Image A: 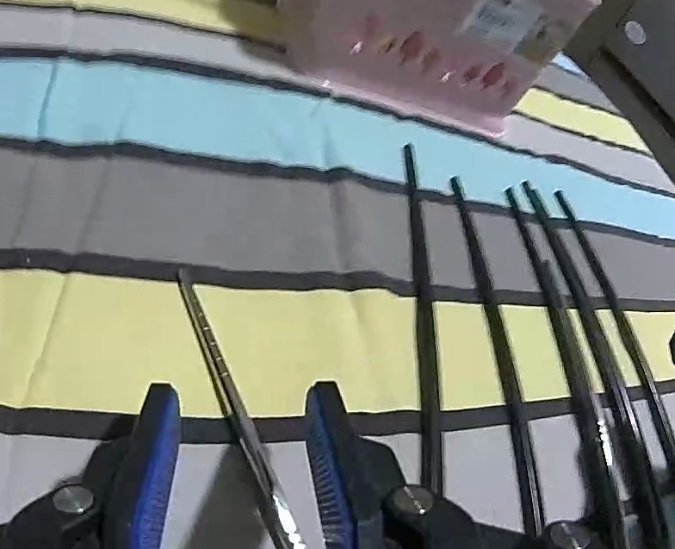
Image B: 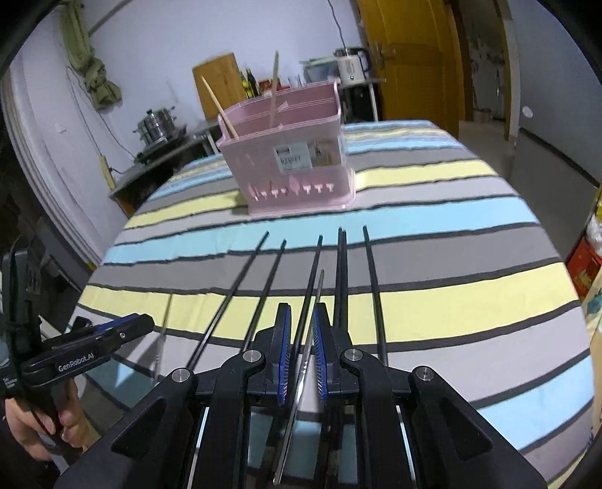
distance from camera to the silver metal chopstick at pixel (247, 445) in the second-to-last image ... 14 cm
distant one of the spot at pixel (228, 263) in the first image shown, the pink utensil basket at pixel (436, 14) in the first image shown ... The pink utensil basket at pixel (436, 14) in the first image shown
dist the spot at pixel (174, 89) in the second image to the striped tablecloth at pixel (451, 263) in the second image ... 183 cm
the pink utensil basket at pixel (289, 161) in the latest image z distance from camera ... 24 cm
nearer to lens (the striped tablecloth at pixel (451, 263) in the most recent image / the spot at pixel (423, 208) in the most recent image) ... The striped tablecloth at pixel (451, 263) in the most recent image
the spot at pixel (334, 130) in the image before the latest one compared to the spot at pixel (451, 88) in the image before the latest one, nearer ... The spot at pixel (334, 130) in the image before the latest one
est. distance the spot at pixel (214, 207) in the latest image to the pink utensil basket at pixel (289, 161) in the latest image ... 17 cm
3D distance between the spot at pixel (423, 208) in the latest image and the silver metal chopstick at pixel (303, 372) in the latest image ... 20 cm
